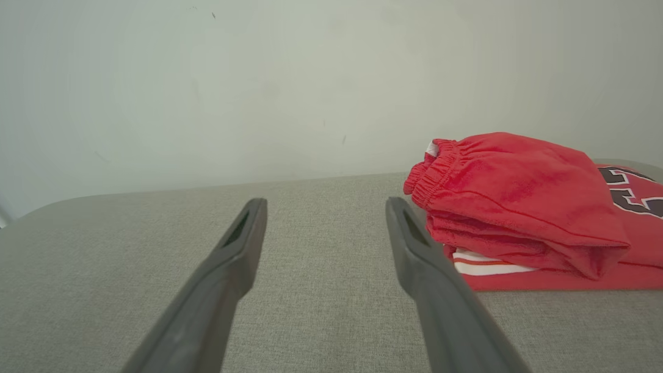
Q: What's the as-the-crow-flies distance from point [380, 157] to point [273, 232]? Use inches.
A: roughly 11.8in
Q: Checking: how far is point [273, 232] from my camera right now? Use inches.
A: Point [273, 232] sits about 13.0in away.
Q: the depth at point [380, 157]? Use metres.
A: I'd estimate 0.564m.
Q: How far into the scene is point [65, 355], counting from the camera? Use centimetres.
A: 24.1cm.
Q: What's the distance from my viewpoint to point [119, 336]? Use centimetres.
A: 24.9cm.
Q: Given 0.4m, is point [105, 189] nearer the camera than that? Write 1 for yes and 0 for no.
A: 0
